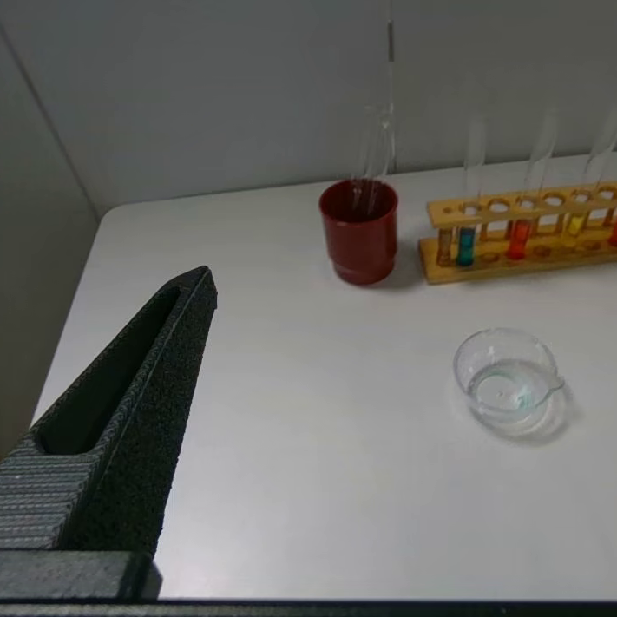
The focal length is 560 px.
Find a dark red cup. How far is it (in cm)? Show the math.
Location: (359, 229)
Endpoints: (358, 180), (358, 284)
Span in the image = 284 − 180 = 104 px
Actual span ≈ 11.1 cm
Depth = focal length × actual span / span in the image = 560 × 11.1 / 104 = 59.8 cm
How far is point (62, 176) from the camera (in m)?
0.708
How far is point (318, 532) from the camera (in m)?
0.423
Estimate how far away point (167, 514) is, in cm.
43.8
